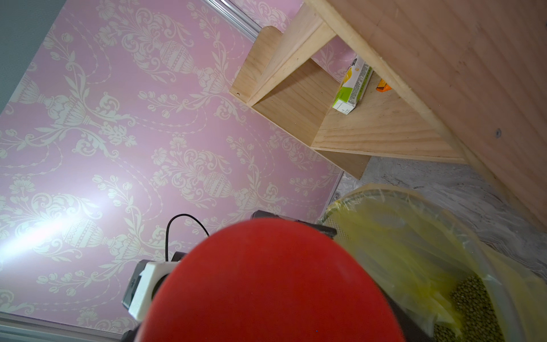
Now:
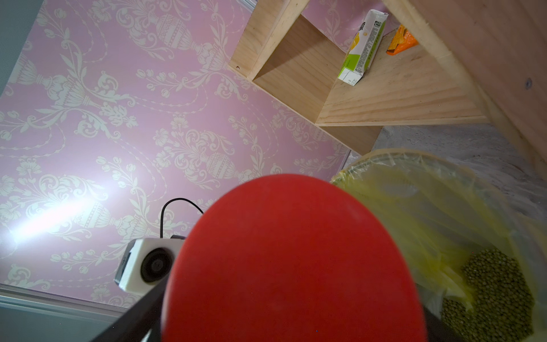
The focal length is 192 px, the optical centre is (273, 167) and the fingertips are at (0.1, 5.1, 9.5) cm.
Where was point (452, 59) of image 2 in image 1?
[432, 115]
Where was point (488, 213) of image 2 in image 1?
[467, 255]
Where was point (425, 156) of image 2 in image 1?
[412, 196]
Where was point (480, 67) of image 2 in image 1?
[456, 121]
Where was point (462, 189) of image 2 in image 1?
[445, 230]
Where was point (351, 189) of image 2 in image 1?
[346, 219]
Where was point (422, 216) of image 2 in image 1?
[411, 245]
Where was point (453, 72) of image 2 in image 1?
[434, 124]
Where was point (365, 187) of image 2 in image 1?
[359, 218]
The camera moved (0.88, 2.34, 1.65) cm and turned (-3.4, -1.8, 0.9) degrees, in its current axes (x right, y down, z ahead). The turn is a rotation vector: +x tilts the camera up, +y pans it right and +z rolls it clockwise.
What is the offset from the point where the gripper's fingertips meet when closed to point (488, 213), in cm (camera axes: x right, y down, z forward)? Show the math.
Same point in image 1: (467, 255)
Lens distortion: small, but non-square pixels can throw off triangulation
Depth ≈ 13.1 cm
Right of the camera ≈ 14.7 cm
Down from the camera ≈ 2.9 cm
Offset = (right, down, depth) − fingertips = (14.7, 2.9, 13.1) − (0.1, 5.1, 9.5) = (14.6, -2.2, 3.6) cm
If I closed now, would that point be between the fingertips? no
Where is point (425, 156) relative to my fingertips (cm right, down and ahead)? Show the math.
Same point in image 1: (412, 196)
Lens distortion: small, but non-square pixels can throw off triangulation
Depth ≈ 17.6 cm
Right of the camera = (x − centre x) × depth / focal length = (425 − 273) × 17.6 / 192 = 13.9 cm
Down from the camera = (y − centre y) × depth / focal length = (156 − 167) × 17.6 / 192 = -1.0 cm
Offset = (right, down, depth) − fingertips = (13.9, -1.0, 17.6) − (0.1, 5.1, 9.5) = (13.8, -6.1, 8.1) cm
If I closed now, would that point be between the fingertips? no
